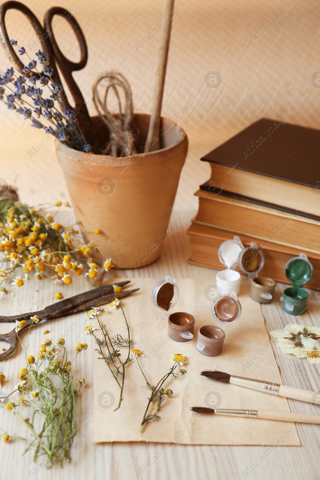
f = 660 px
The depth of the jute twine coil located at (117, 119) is 0.603m.
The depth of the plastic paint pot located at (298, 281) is 0.555m.
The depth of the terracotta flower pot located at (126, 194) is 0.550m.
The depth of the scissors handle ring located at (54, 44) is 0.546m.
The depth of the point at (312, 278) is 0.569m.
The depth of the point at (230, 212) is 0.588m.
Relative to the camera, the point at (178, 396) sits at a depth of 0.466m.
